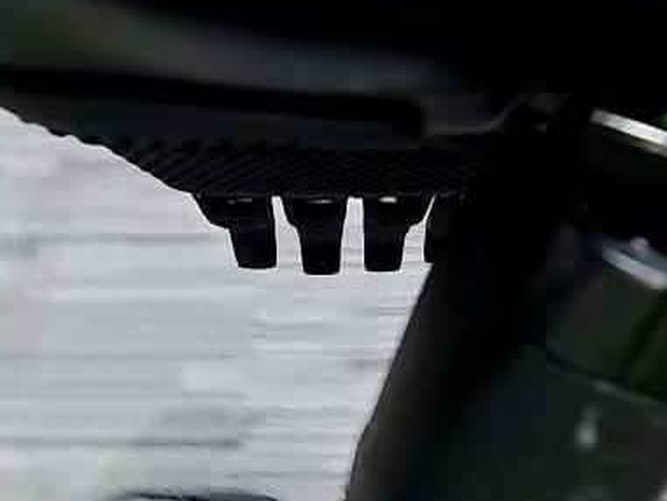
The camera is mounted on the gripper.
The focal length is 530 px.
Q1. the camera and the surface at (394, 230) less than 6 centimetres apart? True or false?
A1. false

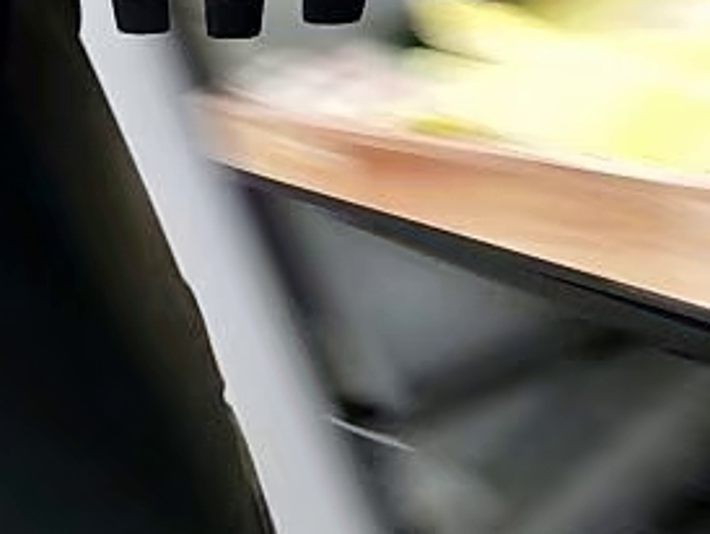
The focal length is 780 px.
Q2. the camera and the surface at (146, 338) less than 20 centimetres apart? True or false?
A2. true

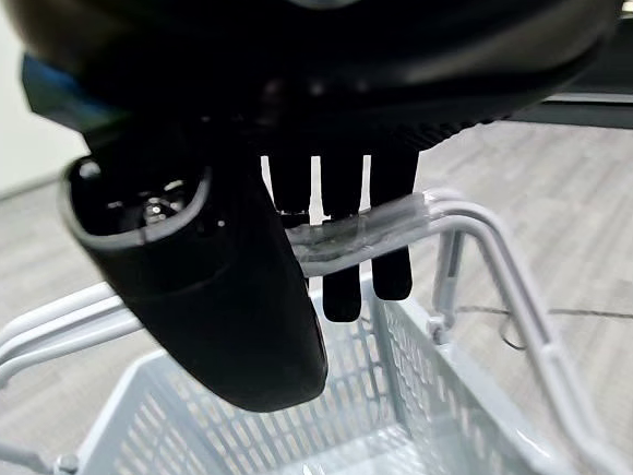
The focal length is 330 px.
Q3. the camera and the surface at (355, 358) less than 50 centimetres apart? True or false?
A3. true

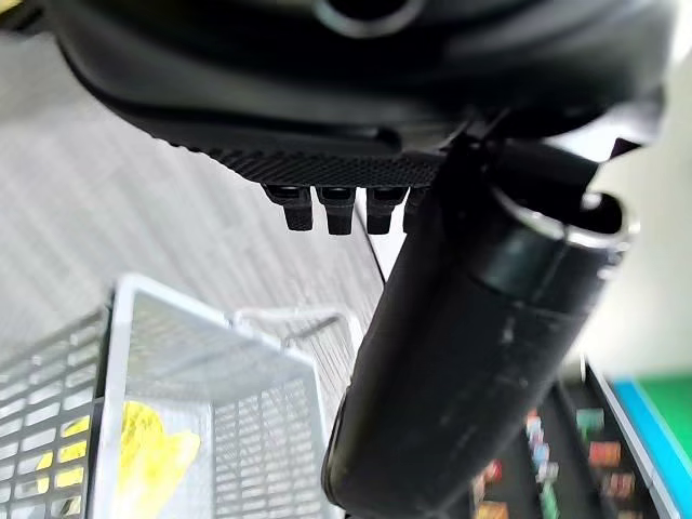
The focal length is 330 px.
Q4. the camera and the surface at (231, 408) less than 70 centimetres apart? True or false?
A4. true

